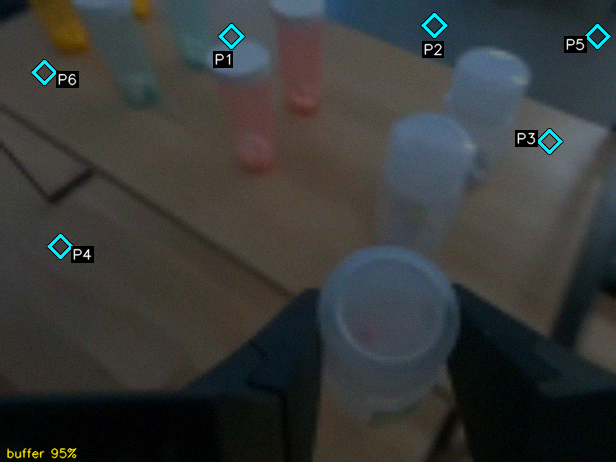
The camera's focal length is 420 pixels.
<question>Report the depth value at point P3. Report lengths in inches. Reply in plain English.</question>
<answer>Point P3 is at a depth of 9.2in.</answer>
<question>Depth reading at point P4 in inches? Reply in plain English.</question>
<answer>Point P4 is at a depth of 15.0in.</answer>
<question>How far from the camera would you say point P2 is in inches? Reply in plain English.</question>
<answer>From where the picture was taken, point P2 is about 86.5in away.</answer>
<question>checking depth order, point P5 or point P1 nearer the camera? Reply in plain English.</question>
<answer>From the camera's viewpoint, the closer of point P5 and point P1 is point P1.</answer>
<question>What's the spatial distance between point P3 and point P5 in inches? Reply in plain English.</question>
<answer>From point P3 to point P5 it is 101.1in.</answer>
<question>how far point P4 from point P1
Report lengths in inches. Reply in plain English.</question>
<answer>Taking depth into account, point P4 and point P1 are 9.3in apart.</answer>
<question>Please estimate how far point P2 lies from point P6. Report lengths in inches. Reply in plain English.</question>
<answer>From point P2 to point P6 it is 91.8in.</answer>
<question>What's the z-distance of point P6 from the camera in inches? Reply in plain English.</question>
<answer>In camera coordinates, point P6 has a depth of 11.1in.</answer>
